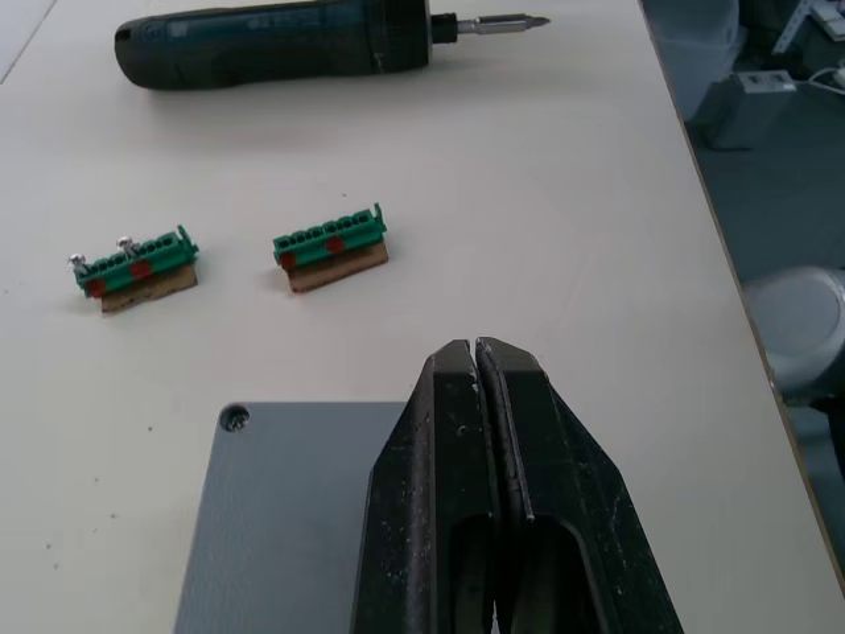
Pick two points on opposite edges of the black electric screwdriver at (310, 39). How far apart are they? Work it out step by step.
True span ≈ 23.2 cm
Opposite edges: (117, 56), (548, 20)
Span in the image = √((548 - 117)² + (56 - 20)²) = 433 px
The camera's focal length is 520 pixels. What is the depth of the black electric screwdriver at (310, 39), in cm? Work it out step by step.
Depth = focal length × true span / span in the image = 520 × 23.2 / 433 = 27.9 cm
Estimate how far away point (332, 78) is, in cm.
30.2
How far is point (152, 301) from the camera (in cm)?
22.6
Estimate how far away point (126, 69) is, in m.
0.270
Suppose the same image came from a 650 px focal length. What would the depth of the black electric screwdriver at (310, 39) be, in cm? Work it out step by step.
Depth = focal length × true span / span in the image = 650 × 23.2 / 433 = 34.8 cm
